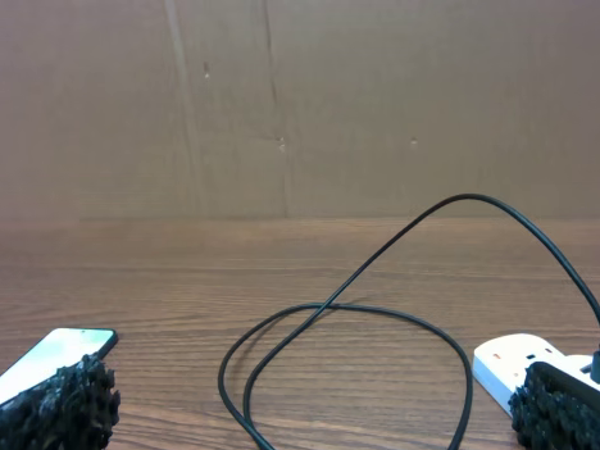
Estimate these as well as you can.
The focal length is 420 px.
I need to center on the phone at (67, 344). Shift left or right?
Answer: left
How far to go forward till I'm level with the phone at (67, 344) in centimeters? Round it.
Answer: 24cm
